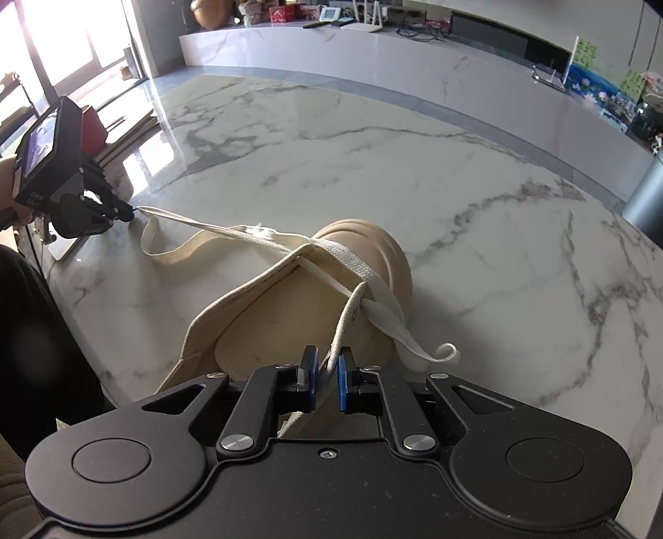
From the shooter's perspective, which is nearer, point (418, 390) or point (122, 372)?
point (418, 390)

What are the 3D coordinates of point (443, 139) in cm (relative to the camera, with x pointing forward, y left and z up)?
(40.4, -16.8, 20.6)

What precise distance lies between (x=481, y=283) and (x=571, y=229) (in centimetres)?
18.3

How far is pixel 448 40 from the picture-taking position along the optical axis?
1095mm

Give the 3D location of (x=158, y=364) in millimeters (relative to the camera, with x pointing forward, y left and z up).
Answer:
(241, 153, -76)

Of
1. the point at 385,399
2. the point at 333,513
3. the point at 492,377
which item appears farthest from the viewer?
the point at 492,377

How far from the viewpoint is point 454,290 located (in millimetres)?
270

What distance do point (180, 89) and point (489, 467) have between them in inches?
33.02

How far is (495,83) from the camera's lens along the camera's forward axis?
99.0 centimetres

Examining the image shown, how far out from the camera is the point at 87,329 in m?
0.260

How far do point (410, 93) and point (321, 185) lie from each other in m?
1.275

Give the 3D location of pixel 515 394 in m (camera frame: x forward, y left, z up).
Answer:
(0.213, -0.156, -0.096)

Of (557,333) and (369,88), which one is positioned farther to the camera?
(369,88)

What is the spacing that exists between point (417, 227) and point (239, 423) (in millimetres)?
286

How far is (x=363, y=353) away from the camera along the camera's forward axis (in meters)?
0.182

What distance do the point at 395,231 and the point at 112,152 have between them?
0.523 m

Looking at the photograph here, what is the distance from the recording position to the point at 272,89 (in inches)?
20.66

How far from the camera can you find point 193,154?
0.411 m

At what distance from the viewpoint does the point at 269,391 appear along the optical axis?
0.269 feet

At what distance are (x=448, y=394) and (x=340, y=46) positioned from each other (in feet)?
5.557

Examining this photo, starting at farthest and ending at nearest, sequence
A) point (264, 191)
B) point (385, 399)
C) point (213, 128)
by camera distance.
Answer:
point (213, 128), point (264, 191), point (385, 399)

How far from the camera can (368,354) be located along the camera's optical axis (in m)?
0.185

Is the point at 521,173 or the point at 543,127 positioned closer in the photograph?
the point at 521,173
